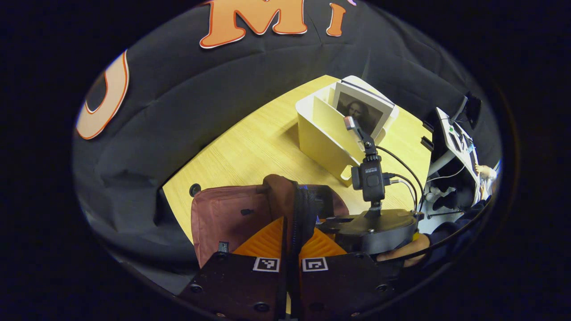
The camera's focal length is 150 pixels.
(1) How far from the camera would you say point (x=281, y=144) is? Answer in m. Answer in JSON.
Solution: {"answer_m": 0.483}
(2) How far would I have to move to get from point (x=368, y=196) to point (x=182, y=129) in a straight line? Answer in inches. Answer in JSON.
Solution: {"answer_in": 18.7}
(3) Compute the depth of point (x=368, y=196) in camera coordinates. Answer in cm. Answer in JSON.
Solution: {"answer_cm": 17.2}
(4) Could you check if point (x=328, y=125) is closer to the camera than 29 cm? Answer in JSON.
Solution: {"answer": false}
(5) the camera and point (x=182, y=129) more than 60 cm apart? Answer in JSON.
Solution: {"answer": false}
